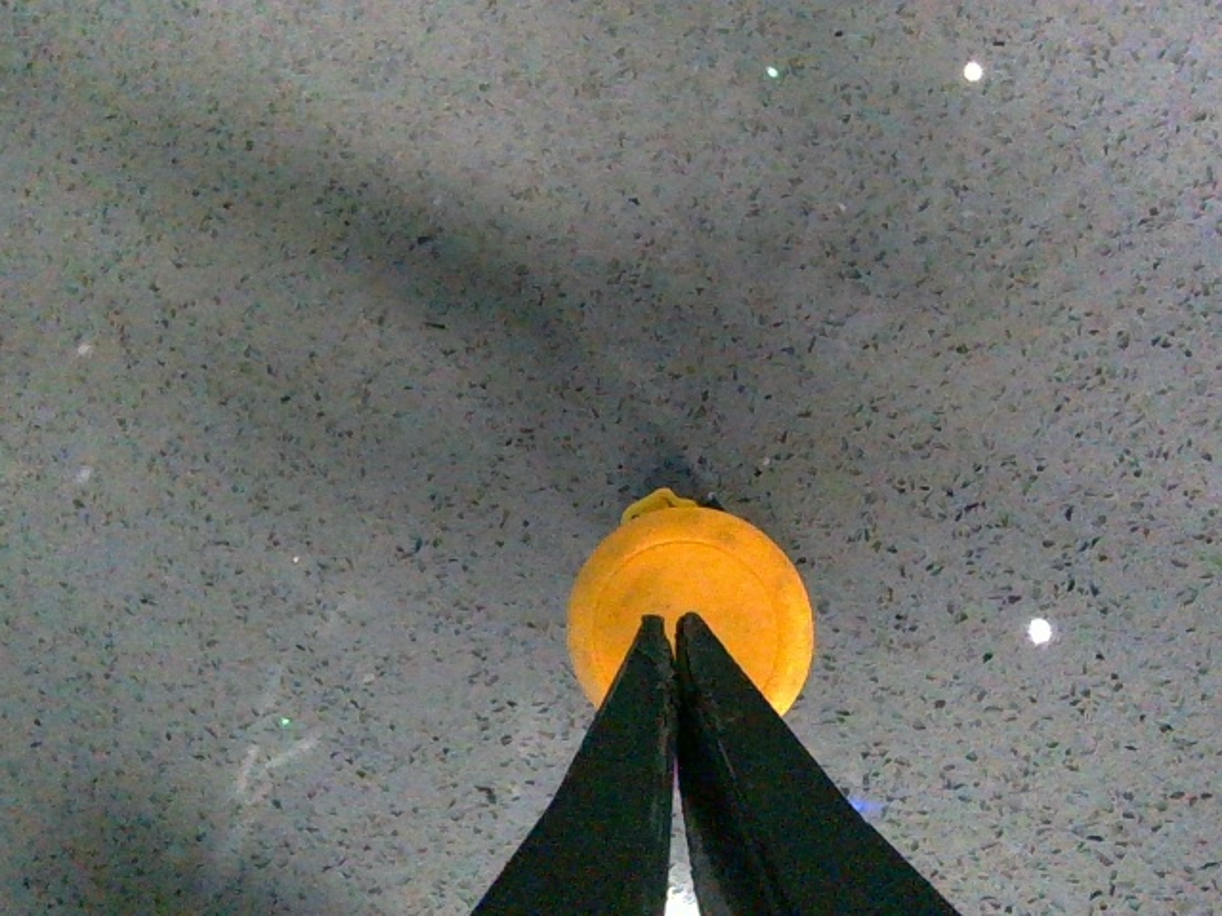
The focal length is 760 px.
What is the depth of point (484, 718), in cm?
19.3
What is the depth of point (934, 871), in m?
0.17
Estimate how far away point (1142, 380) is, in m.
0.17
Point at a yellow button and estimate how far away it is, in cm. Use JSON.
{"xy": [680, 558], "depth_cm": 11.3}
